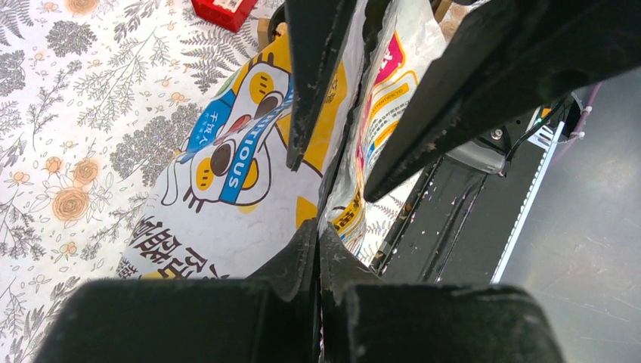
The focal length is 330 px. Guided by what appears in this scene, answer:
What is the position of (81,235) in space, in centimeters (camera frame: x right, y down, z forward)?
(-27.7, 5.8, 37.0)

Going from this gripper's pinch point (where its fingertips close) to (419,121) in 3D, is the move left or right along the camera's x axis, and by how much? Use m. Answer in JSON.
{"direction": "right", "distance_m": 0.032}

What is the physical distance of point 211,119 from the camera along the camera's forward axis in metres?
0.25

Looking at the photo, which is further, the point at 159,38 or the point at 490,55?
the point at 159,38

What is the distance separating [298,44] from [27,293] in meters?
0.44

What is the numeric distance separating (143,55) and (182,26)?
67mm

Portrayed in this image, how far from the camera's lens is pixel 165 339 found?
0.03 meters

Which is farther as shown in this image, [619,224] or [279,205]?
[619,224]

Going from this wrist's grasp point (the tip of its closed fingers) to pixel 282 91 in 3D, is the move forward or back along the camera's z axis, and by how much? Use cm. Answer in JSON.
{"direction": "forward", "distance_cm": 7.2}

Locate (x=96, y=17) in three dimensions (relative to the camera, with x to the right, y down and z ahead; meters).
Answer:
(-0.313, -0.232, 0.445)

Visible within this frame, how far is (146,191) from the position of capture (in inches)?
15.29

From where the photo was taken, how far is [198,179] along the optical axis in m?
0.22

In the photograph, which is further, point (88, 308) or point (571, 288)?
point (571, 288)

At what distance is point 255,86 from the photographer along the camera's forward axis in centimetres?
23.2

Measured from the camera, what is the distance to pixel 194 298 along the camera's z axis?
33 mm

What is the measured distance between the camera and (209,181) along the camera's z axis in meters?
0.21

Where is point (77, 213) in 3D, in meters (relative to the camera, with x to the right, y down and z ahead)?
(-0.286, 0.033, 0.376)

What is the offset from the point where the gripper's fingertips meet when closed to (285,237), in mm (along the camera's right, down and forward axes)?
(-17, 8, 20)

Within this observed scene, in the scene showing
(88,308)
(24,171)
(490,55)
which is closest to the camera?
(88,308)

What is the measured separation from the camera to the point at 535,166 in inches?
17.06

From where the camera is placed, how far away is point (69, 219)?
37.3 centimetres

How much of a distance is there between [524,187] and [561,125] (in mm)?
118

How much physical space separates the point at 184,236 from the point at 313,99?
0.15m

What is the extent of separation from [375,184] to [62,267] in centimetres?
40.2

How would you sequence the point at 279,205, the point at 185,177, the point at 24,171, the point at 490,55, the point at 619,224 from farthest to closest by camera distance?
the point at 619,224 > the point at 24,171 > the point at 185,177 > the point at 279,205 > the point at 490,55

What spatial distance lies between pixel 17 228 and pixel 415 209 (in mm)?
467

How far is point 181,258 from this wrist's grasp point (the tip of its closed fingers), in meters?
0.09
